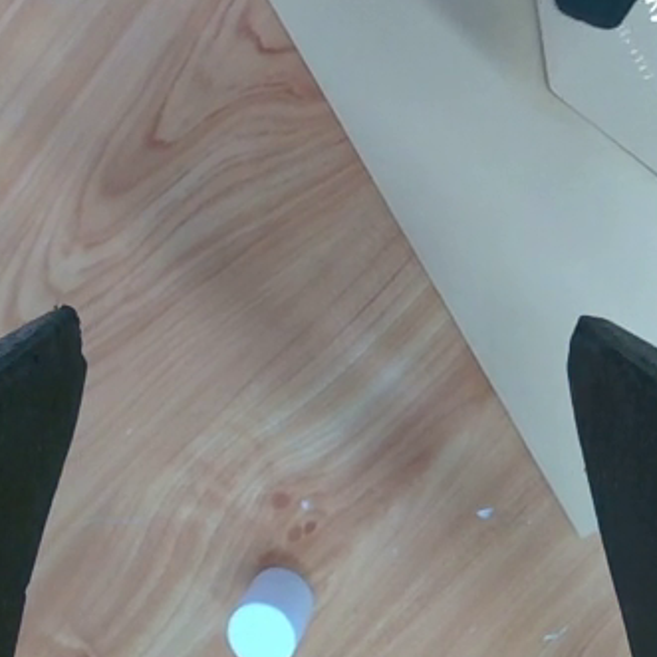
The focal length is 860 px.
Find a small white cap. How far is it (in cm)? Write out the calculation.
Pixel: (272, 612)
Opposite edges: (240, 603), (301, 636)
Span in pixels = sqrt((301 - 240)**2 + (636 - 603)**2) = 69 px
True span ~ 1.9 cm
Distance = focal length * true span / span in pixels = 860 * 1.9 / 69 = 23.7 cm
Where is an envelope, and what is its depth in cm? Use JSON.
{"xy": [588, 207], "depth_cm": 21.9}
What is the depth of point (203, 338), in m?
0.248
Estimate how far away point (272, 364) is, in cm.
24.5
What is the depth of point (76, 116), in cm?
24.7
